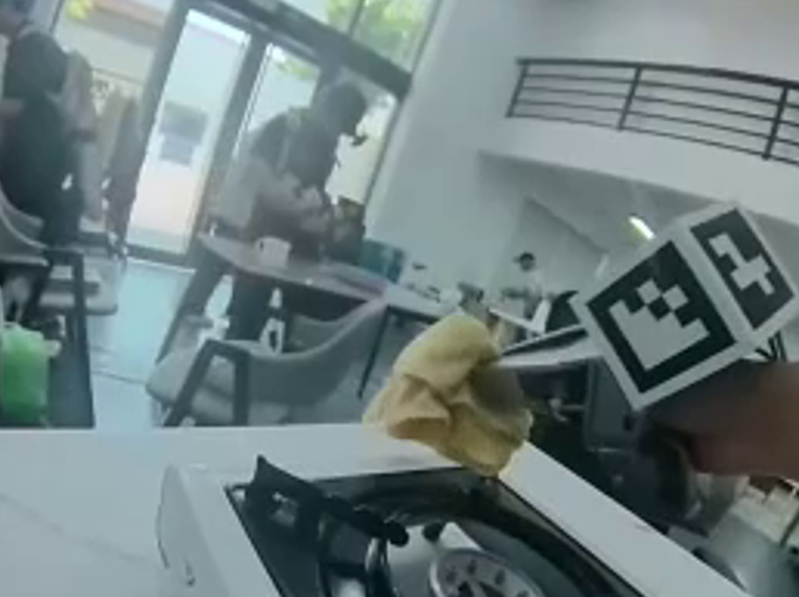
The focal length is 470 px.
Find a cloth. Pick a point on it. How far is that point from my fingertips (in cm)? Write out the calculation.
Where the fingertips would meet: at (389, 584), depth ≈ 11.0 cm
Cloth: at (453, 385), depth ≈ 32.9 cm
Ahead = object depth − fingertip depth = 32.9 − 11.0 = 21.9 cm
Right of the fingertips ≈ 6.1 cm
Down from the fingertips ≈ -4.2 cm
Straight-line distance = √(ahead² + right² + down²) = √(21.9² + 6.1² + (-4.2)²) = 23.1 cm
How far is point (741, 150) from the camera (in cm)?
307.0
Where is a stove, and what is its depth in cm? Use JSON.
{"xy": [441, 561], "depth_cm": 24.6}
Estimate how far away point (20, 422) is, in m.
0.64
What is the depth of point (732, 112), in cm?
310.9
